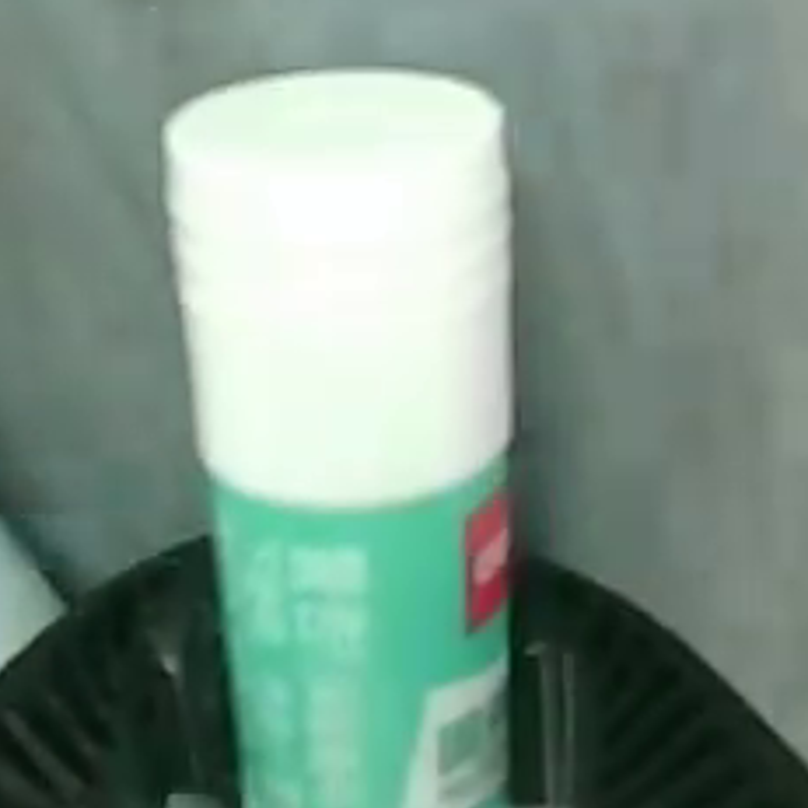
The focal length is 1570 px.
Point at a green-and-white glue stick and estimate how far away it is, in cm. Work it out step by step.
Pixel: (341, 666)
Edges: (224, 636), (510, 614)
Size in pixels = √((510 - 224)² + (636 - 614)²) = 287 px
True size ≈ 2.0 cm
Depth = focal length × true size / size in pixels = 1570 × 2.0 / 287 = 10.9 cm
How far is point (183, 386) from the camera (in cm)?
11.3
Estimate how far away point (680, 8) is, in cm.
9.7
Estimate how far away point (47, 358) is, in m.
0.112
